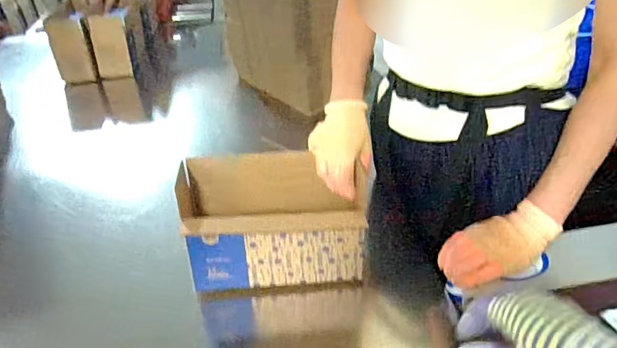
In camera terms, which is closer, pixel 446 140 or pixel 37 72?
pixel 446 140

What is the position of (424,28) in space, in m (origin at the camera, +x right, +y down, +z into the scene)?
(0.154, -0.192, 0.632)

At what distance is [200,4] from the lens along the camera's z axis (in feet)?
6.922

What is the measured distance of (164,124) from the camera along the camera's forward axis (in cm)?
118.6

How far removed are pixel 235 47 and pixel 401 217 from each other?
0.784 meters

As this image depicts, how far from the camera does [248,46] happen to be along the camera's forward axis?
1253mm

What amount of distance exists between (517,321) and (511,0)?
0.371m

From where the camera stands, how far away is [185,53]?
2134 millimetres

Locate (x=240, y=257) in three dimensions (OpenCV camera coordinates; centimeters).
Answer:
(-9.3, 11.5, 66.7)

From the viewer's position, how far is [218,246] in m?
0.653

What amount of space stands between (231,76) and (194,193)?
830 millimetres

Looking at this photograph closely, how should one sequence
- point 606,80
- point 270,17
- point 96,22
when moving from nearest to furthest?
point 606,80 < point 270,17 < point 96,22

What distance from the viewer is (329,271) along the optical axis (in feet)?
2.249

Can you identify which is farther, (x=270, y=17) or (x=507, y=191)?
(x=270, y=17)

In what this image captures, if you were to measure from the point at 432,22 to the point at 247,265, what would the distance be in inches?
16.19

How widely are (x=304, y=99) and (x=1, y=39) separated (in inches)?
52.61

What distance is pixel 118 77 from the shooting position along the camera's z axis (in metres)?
1.429

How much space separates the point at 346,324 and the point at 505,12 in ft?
1.629

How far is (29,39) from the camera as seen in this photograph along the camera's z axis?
187.7cm

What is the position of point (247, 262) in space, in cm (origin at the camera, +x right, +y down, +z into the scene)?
(-8.4, 12.2, 67.1)

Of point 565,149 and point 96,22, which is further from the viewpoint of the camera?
point 96,22

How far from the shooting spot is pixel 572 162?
0.603 meters

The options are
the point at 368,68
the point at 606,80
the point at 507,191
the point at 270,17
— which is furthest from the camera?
the point at 270,17
